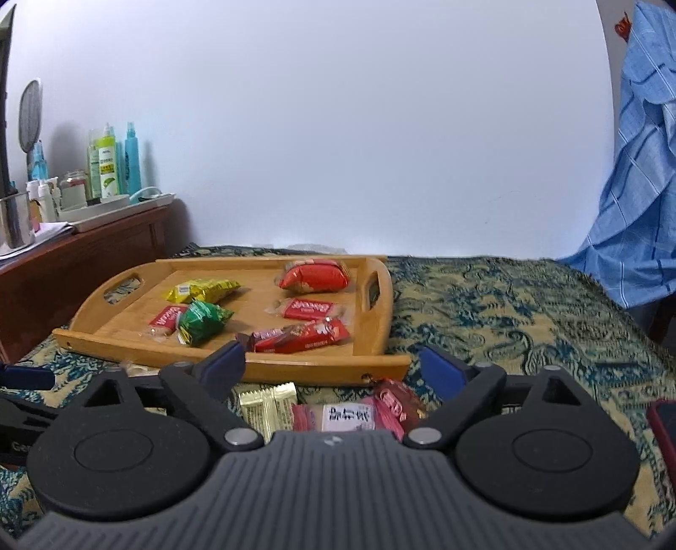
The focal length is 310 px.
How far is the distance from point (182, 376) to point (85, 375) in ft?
0.842

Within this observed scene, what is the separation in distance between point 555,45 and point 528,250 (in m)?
0.465

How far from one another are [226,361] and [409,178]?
55.1cm

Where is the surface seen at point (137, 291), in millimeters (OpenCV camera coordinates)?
(-274, 30, 376)

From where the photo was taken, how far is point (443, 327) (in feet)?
0.993

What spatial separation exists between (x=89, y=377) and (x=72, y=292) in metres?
0.265

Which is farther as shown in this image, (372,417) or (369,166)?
(369,166)

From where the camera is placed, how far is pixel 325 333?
261 mm

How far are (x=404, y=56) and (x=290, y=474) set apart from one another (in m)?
0.652

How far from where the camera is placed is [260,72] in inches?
21.98

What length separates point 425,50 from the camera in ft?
1.596

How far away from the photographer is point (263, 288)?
0.390 metres

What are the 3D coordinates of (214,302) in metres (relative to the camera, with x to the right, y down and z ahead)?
(-0.137, 0.037, 0.342)

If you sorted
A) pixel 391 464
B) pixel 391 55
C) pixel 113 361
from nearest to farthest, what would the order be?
pixel 391 464 → pixel 113 361 → pixel 391 55

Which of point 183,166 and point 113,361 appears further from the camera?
point 183,166

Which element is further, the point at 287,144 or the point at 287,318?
the point at 287,144

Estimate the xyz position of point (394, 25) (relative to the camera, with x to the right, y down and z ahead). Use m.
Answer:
(0.119, -0.482, 0.477)

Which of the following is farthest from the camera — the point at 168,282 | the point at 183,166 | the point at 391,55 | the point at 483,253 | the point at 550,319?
the point at 183,166

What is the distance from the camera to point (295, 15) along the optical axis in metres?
0.502

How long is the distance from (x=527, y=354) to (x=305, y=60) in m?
0.626

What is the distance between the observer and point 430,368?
0.373 ft

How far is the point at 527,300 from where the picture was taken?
0.355 m

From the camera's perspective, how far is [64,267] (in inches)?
14.41
